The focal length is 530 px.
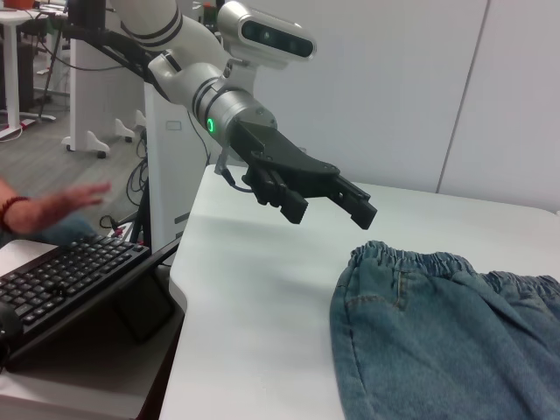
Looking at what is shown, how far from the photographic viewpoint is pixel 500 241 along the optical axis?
2.430 ft

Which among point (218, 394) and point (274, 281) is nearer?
point (218, 394)

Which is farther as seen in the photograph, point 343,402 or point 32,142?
point 32,142

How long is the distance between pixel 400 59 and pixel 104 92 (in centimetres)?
281.6

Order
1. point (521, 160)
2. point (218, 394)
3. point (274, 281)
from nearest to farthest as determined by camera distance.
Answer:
point (218, 394), point (274, 281), point (521, 160)

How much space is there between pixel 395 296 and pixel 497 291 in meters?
0.123

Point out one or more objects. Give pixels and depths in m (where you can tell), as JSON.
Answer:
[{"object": "waist", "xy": [411, 257], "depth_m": 0.600}, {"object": "keyboard", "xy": [71, 280]}]

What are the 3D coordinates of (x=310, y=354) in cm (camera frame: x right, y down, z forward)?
(2.0, 11.6, 42.8)

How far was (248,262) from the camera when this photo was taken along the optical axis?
0.562 metres

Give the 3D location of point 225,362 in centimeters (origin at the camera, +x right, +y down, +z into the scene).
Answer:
(-4.6, 11.5, 40.4)

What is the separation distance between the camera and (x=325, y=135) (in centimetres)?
86.3

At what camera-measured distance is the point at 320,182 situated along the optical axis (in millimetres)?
461

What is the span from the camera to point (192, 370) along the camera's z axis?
1.281 feet

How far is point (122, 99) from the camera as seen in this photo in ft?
11.430

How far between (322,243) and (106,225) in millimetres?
1926

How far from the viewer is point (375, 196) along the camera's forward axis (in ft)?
2.761

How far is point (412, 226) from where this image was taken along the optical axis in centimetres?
74.4

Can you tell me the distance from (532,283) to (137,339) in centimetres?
51.9
